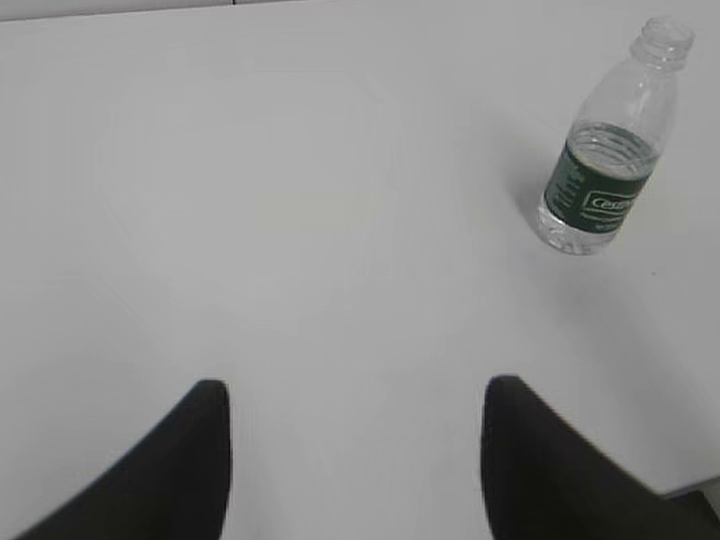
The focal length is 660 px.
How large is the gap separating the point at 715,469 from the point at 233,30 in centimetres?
54.2

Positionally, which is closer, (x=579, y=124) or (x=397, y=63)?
(x=579, y=124)

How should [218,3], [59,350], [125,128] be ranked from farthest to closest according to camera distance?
1. [218,3]
2. [125,128]
3. [59,350]

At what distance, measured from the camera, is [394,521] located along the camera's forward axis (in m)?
0.348

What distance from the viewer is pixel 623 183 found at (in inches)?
16.72

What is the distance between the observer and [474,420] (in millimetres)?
389

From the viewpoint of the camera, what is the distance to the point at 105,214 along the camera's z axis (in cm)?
46.8

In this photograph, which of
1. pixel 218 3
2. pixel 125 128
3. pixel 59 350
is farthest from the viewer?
pixel 218 3

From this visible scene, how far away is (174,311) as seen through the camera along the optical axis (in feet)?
1.378

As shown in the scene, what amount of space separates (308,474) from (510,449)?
0.896ft

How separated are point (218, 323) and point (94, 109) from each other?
0.249 meters

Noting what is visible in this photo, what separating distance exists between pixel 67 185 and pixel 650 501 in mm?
483

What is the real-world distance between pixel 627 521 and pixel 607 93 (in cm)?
37.7

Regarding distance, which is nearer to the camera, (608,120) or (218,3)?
(608,120)

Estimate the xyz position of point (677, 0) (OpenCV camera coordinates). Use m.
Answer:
(0.366, -0.311, 0.763)

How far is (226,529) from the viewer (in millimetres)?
338

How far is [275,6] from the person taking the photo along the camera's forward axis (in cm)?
68.3

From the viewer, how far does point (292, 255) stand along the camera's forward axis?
0.459m

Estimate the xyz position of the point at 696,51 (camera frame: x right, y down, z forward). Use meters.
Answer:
(0.347, -0.225, 0.687)

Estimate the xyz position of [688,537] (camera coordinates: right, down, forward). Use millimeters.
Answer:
(35, 28, 74)

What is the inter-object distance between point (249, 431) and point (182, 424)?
28.3 centimetres

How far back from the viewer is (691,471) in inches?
14.98

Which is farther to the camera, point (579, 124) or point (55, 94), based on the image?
point (55, 94)
